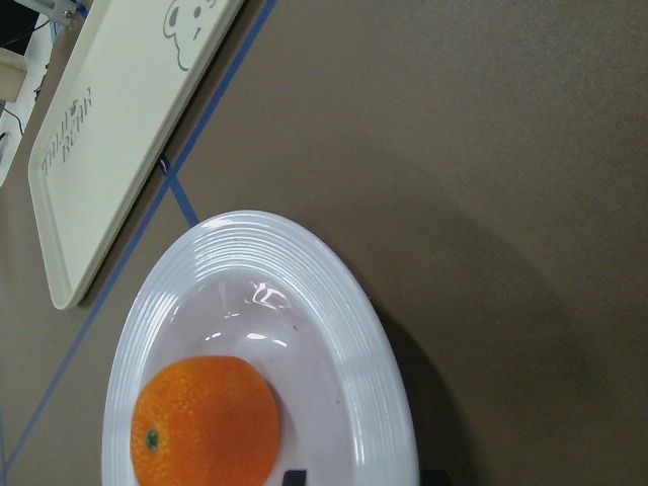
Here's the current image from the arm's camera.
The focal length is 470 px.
* **point (x=584, y=24) distance from viewpoint:** 169 mm
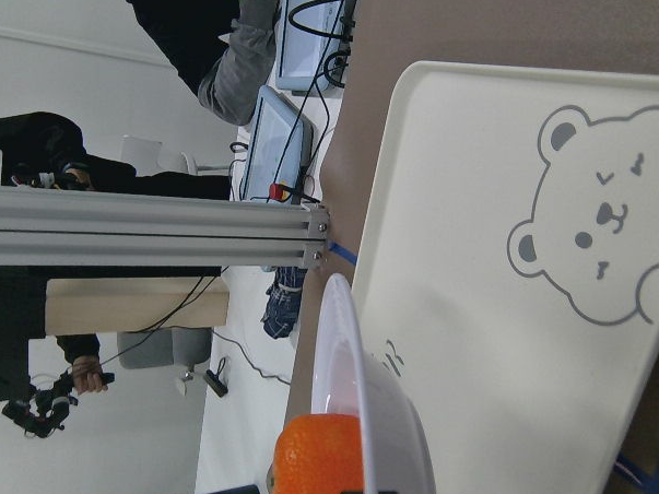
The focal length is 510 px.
* **point (x=501, y=7) distance from viewpoint:** 342 mm
